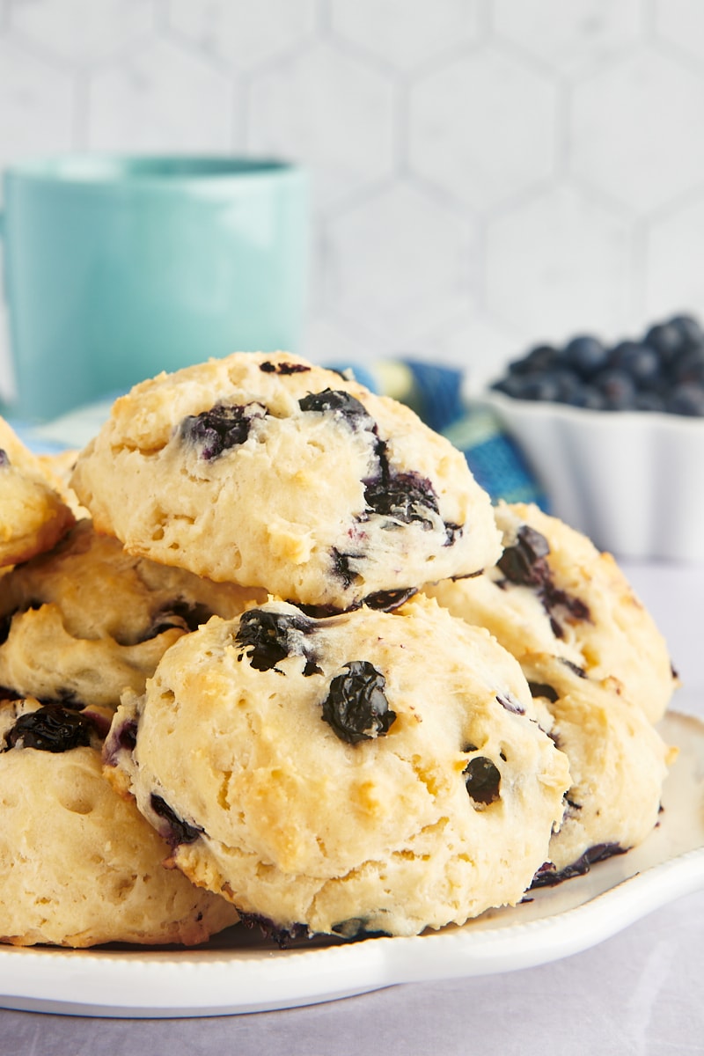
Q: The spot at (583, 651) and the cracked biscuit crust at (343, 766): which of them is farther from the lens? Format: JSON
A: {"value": "spot at (583, 651)"}
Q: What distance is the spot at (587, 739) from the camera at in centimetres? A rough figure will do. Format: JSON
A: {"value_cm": 32}
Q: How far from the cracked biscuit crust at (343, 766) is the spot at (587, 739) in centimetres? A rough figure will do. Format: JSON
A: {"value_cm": 5}
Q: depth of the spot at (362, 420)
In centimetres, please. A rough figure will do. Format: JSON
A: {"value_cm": 33}
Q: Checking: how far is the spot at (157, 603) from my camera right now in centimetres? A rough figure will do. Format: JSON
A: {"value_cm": 33}
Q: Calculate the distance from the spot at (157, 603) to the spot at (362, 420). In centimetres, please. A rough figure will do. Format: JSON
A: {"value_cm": 5}
